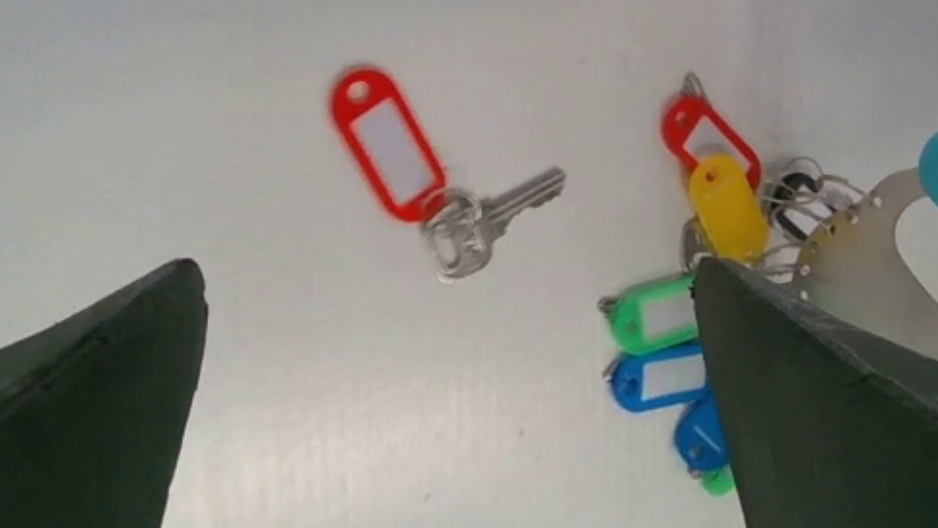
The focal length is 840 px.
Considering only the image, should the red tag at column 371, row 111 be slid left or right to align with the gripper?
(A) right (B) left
A
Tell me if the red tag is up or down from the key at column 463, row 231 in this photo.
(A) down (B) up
B
